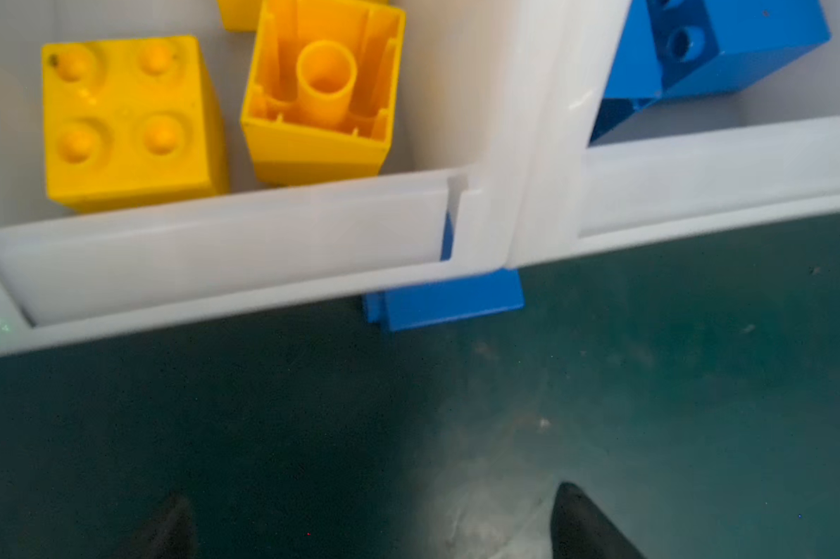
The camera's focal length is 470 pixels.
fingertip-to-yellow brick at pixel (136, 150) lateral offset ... Left by 1.8 inches
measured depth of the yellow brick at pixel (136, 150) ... 3.8 inches
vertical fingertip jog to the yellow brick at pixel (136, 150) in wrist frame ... Up by 2.2 inches
